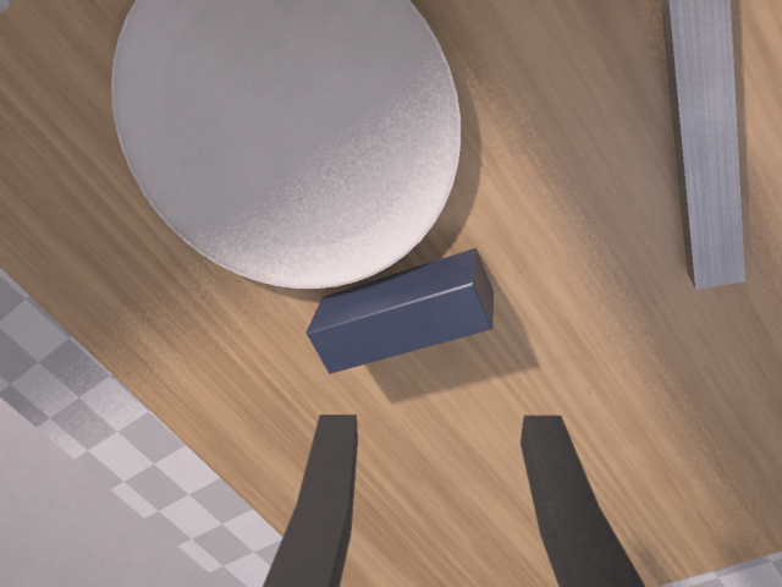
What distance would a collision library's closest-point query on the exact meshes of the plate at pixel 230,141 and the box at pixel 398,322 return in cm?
0.7
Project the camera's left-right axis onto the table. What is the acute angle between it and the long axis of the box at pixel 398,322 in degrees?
24
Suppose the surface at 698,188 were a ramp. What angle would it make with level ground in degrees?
0
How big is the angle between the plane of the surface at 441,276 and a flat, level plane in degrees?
90
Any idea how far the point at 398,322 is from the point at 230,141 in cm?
11.2
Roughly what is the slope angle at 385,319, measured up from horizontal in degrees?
0
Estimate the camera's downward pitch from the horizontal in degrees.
58
